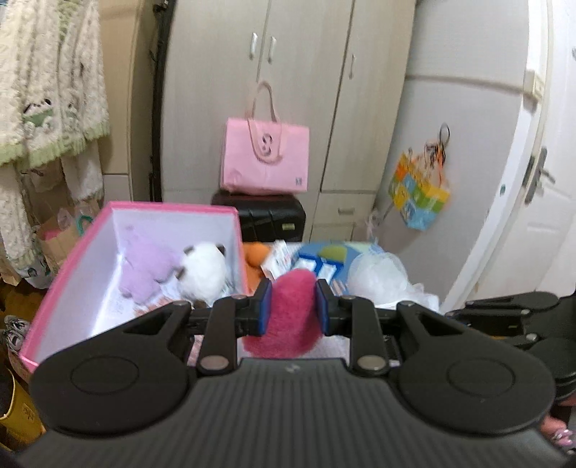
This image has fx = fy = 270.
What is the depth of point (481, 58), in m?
0.678
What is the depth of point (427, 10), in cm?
88.9
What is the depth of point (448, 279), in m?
0.919
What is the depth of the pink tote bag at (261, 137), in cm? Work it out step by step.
Physical size: about 32.3 cm
Endpoints: (225, 136), (309, 140)
Apparent size = sqrt((309 - 225)^2 + (140 - 136)^2) = 84 px
Distance from the camera = focal length * physical size / apparent size = 270 * 32.3 / 84 = 103.8 cm
